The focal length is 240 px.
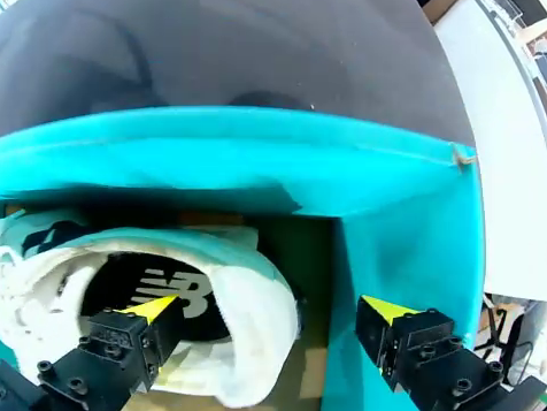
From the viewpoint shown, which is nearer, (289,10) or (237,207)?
(237,207)

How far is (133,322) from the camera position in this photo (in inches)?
2.68

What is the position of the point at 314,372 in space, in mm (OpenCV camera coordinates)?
(36, 147, 176)

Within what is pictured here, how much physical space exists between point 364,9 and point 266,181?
344mm

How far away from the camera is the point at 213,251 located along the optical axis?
0.316 ft

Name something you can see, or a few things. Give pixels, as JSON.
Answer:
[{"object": "soft white shoe", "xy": [249, 328]}]

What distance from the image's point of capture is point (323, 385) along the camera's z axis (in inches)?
6.91

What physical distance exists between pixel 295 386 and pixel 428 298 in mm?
160

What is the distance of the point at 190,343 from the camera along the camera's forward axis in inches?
4.56

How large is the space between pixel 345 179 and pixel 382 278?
0.068m

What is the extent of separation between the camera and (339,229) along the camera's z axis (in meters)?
0.178

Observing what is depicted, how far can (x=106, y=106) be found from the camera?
0.183 meters

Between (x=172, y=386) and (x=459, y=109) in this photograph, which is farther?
(x=459, y=109)

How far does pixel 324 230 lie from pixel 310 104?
0.116 meters

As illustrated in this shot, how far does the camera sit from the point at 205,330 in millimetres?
126

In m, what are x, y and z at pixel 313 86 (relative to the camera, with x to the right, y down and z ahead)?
(0.038, -0.114, 0.213)

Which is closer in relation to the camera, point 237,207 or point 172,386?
point 172,386

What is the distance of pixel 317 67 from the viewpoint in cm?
21.8
